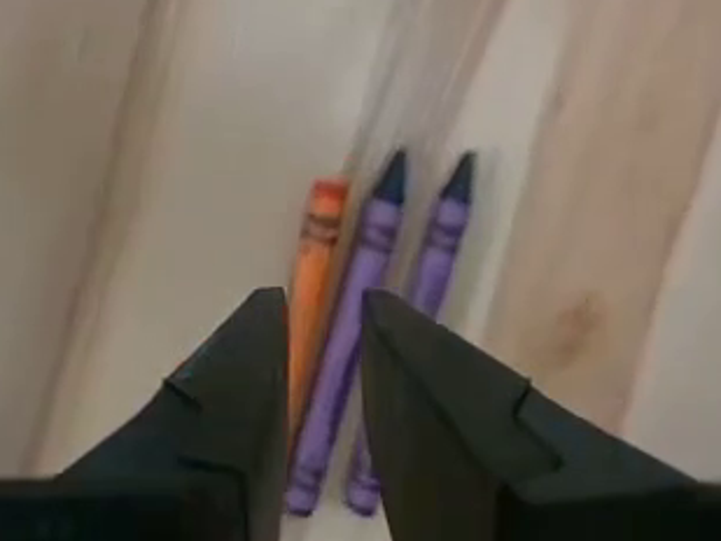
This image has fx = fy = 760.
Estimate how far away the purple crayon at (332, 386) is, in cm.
18.4
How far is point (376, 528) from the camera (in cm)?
18.9
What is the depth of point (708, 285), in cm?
18.8
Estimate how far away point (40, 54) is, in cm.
18.0
